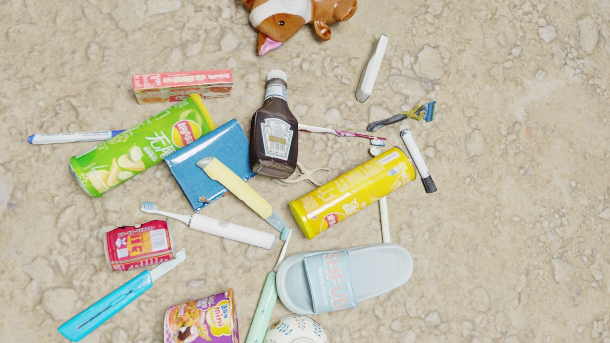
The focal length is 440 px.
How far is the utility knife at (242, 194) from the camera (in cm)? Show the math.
Opposite edges: (202, 158), (289, 230)
Real size across the line of sight ≈ 18.3 cm
Apparent size = sqrt((289 - 202)^2 + (230 - 158)^2) = 113 px
Depth = focal length * real size / apparent size = 440 * 18.3 / 113 = 71.3 cm
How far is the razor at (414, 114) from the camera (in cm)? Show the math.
Opposite edges: (366, 127), (435, 110)
Real size across the line of sight ≈ 13.3 cm
Apparent size = sqrt((435 - 366)^2 + (127 - 110)^2) = 71 px
Depth = focal length * real size / apparent size = 440 * 13.3 / 71 = 82.4 cm
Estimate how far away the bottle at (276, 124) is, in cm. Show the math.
Opposite edges: (276, 70), (272, 178)
Real size across the line of sight ≈ 18.1 cm
Apparent size = sqrt((276 - 272)^2 + (178 - 70)^2) = 108 px
Depth = focal length * real size / apparent size = 440 * 18.1 / 108 = 73.7 cm
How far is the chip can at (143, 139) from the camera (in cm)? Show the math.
Opposite edges: (76, 182), (209, 112)
Real size across the line of sight ≈ 23.3 cm
Apparent size = sqrt((209 - 76)^2 + (182 - 112)^2) = 150 px
Depth = focal length * real size / apparent size = 440 * 23.3 / 150 = 68.3 cm
